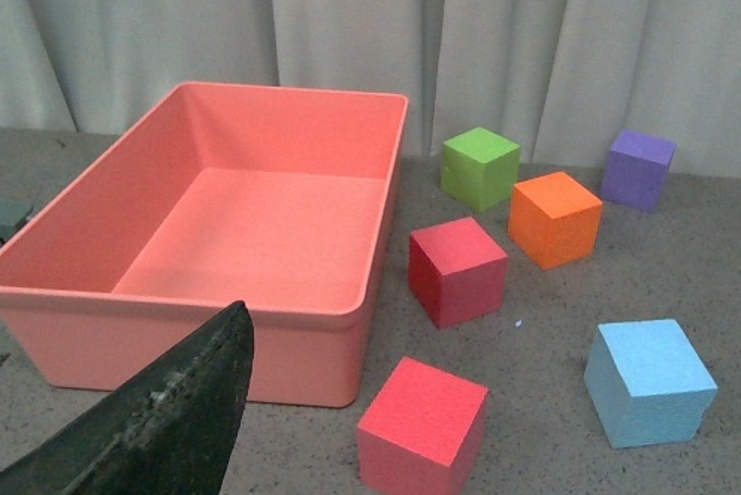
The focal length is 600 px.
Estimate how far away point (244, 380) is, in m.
0.10
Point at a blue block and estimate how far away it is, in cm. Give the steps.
Position in the image: (650, 386)
Endpoints: (644, 322), (657, 443)
Apparent size = √((657 − 644)² + (443 − 322)²) = 122 px
Physical size ≈ 8.1 cm
Distance from the camera = focal length × physical size ÷ apparent size = 600 × 8.1 ÷ 122 = 39.8 cm
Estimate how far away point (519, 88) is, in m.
0.71
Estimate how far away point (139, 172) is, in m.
0.55
